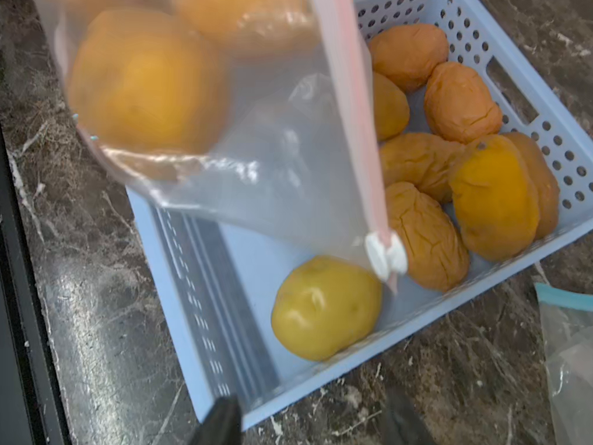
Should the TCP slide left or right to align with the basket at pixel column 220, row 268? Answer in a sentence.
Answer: To reach the basket at pixel column 220, row 268, the hand has to go left.
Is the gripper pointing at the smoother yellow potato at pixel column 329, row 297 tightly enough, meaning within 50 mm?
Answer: nope
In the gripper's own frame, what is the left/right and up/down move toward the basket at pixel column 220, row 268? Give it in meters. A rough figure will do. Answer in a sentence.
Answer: It's 0.08 m left and 0.11 m down in the gripper's frame.
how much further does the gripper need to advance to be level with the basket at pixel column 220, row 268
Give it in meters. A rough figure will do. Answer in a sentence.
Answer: The forward distance from the fingertips along the gripper's pointing direction to the basket at pixel column 220, row 268 is 0.20 m.
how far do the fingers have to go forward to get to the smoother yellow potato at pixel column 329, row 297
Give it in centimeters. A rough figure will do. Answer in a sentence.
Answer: The forward distance from the fingertips along the gripper's pointing direction to the smoother yellow potato at pixel column 329, row 297 is 15 cm.
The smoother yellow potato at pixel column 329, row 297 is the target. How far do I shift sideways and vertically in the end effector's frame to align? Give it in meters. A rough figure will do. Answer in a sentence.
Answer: It's 0.01 m right and 0.10 m down in the gripper's frame.
